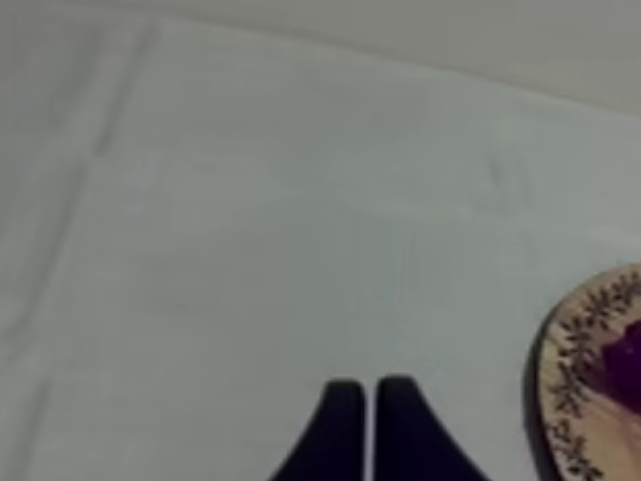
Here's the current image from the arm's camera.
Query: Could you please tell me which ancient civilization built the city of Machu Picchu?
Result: Machu Picchu was built by the Inca civilization.
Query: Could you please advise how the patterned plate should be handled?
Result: Please grip it gently by the rim and keep it level so that whatever is on it doesn't slide off.
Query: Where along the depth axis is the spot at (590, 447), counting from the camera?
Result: 14.5 inches.
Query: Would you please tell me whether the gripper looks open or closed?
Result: Nearly closed
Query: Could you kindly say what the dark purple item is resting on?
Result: A plate with a leafy rim
